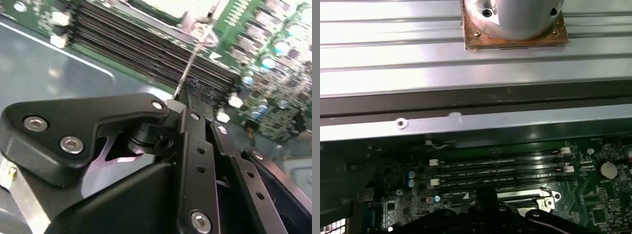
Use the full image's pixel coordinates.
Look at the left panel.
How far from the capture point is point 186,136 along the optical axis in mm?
96

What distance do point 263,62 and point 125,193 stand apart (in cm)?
15.3

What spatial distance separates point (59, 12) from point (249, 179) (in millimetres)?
169

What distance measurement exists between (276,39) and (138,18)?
0.333 feet

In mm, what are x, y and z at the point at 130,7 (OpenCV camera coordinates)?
(-19, -78, 183)

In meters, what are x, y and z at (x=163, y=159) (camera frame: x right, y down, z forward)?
(0.003, 0.017, 0.103)

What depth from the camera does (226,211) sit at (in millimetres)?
79

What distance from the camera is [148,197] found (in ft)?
0.236

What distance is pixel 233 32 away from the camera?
0.589 ft

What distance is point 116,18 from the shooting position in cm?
19.2

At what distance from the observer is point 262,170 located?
0.347 feet

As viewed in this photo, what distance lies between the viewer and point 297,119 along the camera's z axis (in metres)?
0.210

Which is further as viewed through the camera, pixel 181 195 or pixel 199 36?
pixel 199 36

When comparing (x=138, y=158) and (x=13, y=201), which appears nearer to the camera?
(x=13, y=201)

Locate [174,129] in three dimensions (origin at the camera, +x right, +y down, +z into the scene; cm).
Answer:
(0.9, 0.6, 11.2)

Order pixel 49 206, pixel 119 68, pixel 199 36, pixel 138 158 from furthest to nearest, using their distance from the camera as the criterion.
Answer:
pixel 119 68
pixel 199 36
pixel 138 158
pixel 49 206

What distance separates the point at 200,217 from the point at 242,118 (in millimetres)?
185

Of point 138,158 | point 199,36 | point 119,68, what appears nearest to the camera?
point 138,158

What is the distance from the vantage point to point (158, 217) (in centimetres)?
6.7

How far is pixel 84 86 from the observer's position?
20.3 cm

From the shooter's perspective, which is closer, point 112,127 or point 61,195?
point 61,195

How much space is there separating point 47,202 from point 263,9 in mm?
165
